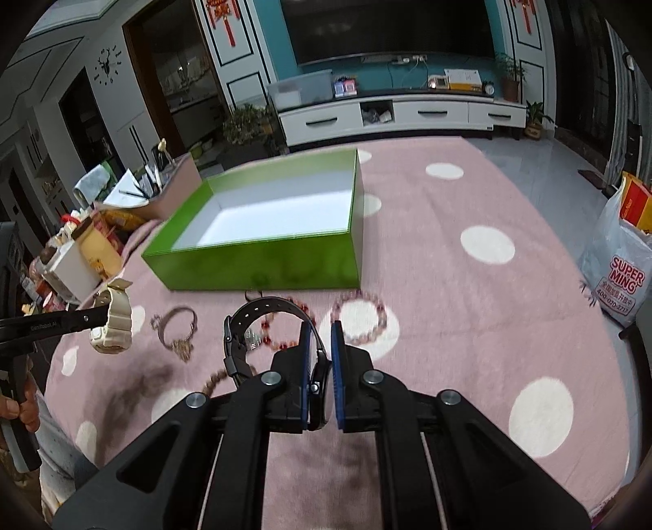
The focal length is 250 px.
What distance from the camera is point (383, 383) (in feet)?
0.232

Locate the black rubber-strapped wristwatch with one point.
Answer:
(261,318)

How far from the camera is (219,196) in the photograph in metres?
0.429

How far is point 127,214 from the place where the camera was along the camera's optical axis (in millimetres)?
465

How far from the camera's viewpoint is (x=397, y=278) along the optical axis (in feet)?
0.820

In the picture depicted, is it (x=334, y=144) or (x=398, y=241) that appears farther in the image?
(x=334, y=144)

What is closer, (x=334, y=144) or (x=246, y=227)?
(x=246, y=227)

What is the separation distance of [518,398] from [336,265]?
0.203m

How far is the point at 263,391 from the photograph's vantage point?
6.8 cm

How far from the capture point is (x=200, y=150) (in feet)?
9.257

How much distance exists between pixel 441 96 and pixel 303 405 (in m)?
1.999

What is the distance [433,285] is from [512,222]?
0.170 meters

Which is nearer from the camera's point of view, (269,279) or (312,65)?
(269,279)

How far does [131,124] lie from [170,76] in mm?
1716

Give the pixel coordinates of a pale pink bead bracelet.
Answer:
(359, 322)

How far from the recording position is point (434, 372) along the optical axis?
0.173 meters

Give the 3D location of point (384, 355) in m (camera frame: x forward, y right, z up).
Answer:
(0.195, 0.051, -0.075)

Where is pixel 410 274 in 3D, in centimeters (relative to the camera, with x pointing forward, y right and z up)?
(25.0, 9.1, -0.9)

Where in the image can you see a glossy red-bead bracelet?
(281, 326)

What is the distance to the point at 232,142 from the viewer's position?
182.2cm
